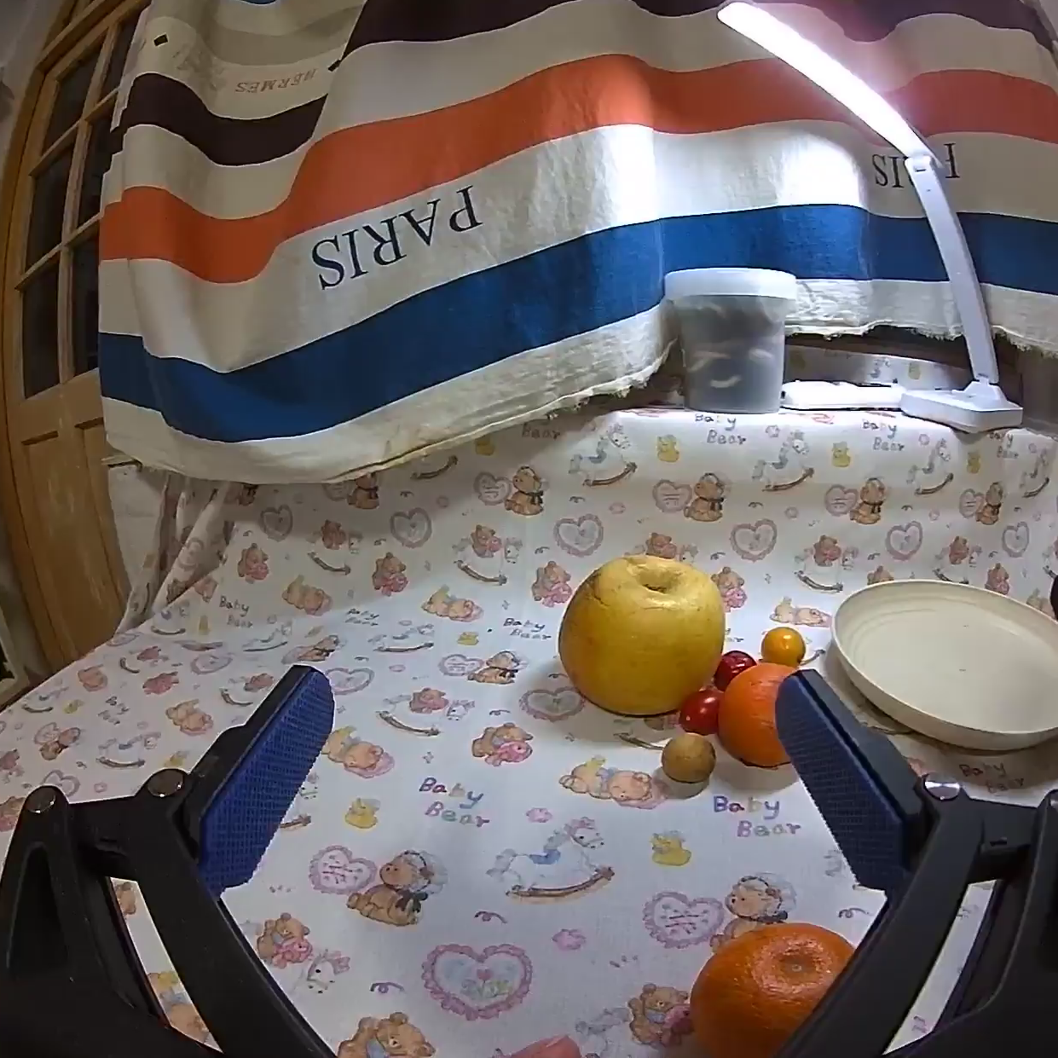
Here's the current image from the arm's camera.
Query: What is the position of the large yellow apple in cm, measured from the camera along the axes x right, y down, z forward?
Result: (4.3, 5.7, 24.0)
Query: Hey, could you tell me where the white desk lamp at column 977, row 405 sits relative to the gripper camera? Give me x, y, z in cm, with the axes defined as x right, y down, z forward.
Result: (34.3, -9.2, 31.0)
